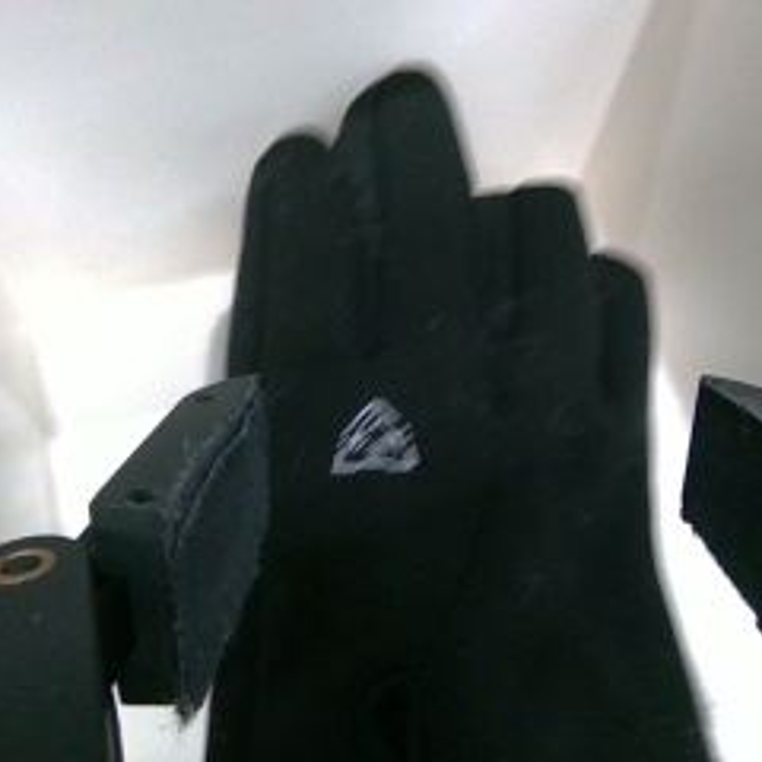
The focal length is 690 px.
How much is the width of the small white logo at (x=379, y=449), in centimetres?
2.0 centimetres

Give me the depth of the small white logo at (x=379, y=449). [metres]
0.193 metres

